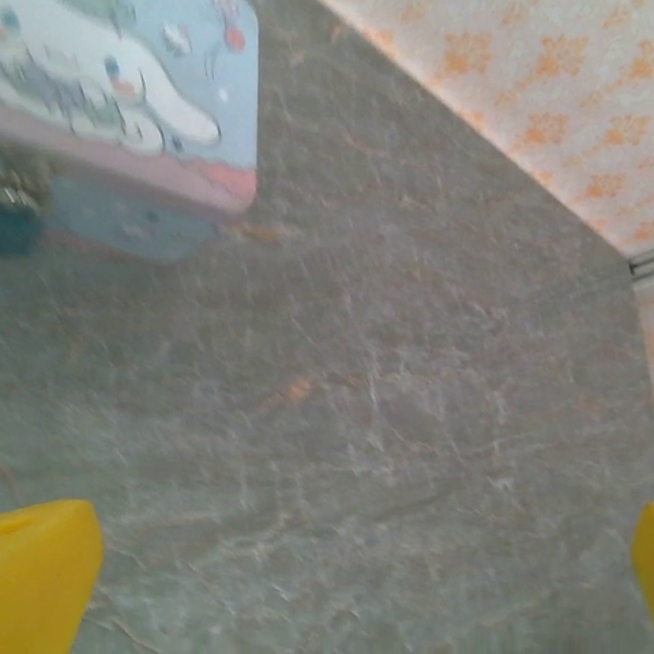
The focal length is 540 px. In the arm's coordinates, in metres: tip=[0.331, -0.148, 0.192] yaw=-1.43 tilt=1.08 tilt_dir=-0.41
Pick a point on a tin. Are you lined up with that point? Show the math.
Tin: pixel (135, 96)
Where the gripper would land if lowered straight down: (55, 543)
Offset right in the image ≈ -0.025 m (measured in the arm's xy plane; from this camera angle, the point appears right of the landing spot)
Offset up in the image ≈ 0.166 m
Image right, in the arm's axes = (cos(yaw), sin(yaw)) = (cos(-1.43), sin(-1.43)) = (0.140, -0.990)
Image up, in the arm's axes = (-sin(yaw), cos(yaw)) = (0.990, 0.140)
Move = offset right × image right + offset up × image up = -0.025 × (0.140, -0.990) + 0.166 × (0.990, 0.140) = (0.161, 0.048) m
Goal = tip + move = (0.331, -0.148) + (0.161, 0.048) = (0.492, -0.100) m
Length of the move = √(0.161² + 0.048²) = 0.168 m
Lined up (within 0.02 m)? 0.168 ≥ 0.02, so no
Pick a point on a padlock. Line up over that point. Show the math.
Padlock: pixel (2, 220)
Where the gripper would land if lowered straight down: (55, 543)
Offset right in the image ≈ -0.051 m
Offset up in the image ≈ 0.119 m
Image right, in the arm's axes = (cos(yaw), sin(yaw)) = (cos(-1.43), sin(-1.43)) = (0.140, -0.990)
Image up, in the arm's axes = (-sin(yaw), cos(yaw)) = (0.990, 0.140)
Move = offset right × image right + offset up × image up = -0.051 × (0.140, -0.990) + 0.119 × (0.990, 0.140) = (0.111, 0.067) m
Goal = tip + move = (0.331, -0.148) + (0.111, 0.067) = (0.442, -0.081) m
Length of the move = √(0.111² + 0.067²) = 0.130 m
Lined up to begin with (within 0.02 m)? 0.130 ≥ 0.02, so no
